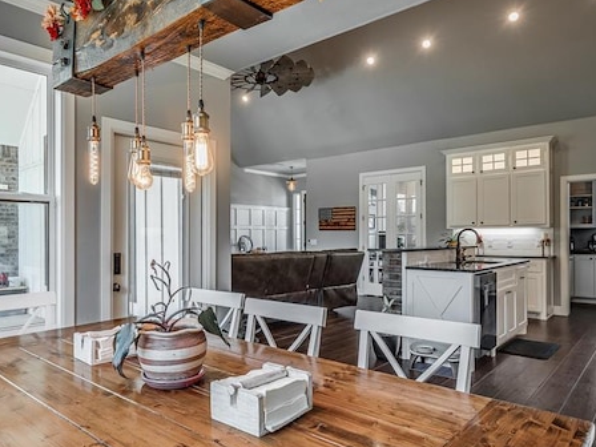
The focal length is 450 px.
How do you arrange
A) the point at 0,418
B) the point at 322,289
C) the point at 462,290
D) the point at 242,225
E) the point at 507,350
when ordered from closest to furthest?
the point at 0,418 → the point at 462,290 → the point at 507,350 → the point at 322,289 → the point at 242,225

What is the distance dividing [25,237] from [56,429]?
2.11 metres

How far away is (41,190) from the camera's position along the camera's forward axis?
2.88 m

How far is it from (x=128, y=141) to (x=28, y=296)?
4.70 ft

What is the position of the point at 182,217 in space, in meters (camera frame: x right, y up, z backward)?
(-1.00, 0.05, -3.75)

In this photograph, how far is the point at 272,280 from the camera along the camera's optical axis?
5333 mm

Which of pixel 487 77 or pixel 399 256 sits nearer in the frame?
pixel 399 256

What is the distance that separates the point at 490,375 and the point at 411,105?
529 cm

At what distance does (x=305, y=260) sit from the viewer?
5751 millimetres

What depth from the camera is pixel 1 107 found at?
2.74 meters

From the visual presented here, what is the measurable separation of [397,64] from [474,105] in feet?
4.71

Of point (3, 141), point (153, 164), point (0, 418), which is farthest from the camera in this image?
point (153, 164)

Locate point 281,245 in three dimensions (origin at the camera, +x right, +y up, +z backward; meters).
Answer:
(-0.52, -0.64, -13.02)

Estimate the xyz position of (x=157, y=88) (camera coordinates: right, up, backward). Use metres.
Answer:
(-1.13, 1.08, -3.48)

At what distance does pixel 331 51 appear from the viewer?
25.3 ft

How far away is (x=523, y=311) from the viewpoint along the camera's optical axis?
18.5 feet

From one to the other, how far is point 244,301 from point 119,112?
5.90 ft

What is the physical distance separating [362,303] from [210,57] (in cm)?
534

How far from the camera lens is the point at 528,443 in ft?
3.72

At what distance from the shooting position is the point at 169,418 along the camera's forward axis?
1209 millimetres

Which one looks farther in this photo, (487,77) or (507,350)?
(487,77)

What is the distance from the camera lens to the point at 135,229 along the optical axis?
132 inches

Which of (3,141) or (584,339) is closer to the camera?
(3,141)
